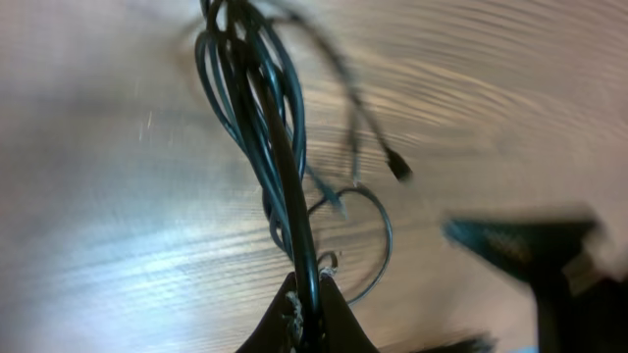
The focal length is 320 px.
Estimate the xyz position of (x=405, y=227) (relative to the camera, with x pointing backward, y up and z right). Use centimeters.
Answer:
(-36.0, -5.8, 10.2)

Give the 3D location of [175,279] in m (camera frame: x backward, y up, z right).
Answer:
(-0.271, -0.088, -0.120)

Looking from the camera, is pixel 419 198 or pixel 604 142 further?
pixel 604 142

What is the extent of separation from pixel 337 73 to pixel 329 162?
0.258 feet

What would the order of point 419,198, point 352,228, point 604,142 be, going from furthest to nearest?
point 604,142, point 419,198, point 352,228

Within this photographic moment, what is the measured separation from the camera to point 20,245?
218 millimetres

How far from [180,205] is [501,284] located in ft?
1.552

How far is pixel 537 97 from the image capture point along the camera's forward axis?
37.8cm

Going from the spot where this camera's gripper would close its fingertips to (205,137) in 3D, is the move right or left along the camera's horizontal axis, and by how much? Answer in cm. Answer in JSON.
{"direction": "left", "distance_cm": 8.3}

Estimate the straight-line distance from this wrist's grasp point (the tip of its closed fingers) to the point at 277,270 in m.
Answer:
0.224

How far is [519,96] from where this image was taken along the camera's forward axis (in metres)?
0.365

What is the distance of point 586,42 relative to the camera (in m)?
0.381

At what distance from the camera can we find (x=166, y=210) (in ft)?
0.818

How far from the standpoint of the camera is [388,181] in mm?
328

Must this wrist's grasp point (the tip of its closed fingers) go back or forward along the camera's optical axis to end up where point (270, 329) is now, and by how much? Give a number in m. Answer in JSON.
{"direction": "back", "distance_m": 0.034}

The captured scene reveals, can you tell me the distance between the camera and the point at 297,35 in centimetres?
24.7

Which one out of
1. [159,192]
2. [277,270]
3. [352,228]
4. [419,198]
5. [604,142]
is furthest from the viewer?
[604,142]

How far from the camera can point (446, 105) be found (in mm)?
327

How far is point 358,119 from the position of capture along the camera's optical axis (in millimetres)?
292

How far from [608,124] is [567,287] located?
0.409 m

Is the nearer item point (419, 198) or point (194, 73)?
point (194, 73)

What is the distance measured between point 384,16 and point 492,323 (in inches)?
19.36

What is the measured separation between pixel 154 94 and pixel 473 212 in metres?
0.372

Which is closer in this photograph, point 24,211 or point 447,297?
point 24,211

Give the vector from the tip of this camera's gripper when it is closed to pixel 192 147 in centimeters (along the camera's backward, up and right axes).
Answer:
(-14.7, 5.6, -9.2)

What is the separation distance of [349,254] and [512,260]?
16.8 cm

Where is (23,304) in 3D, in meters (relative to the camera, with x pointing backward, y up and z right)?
(-0.231, -0.093, -0.213)
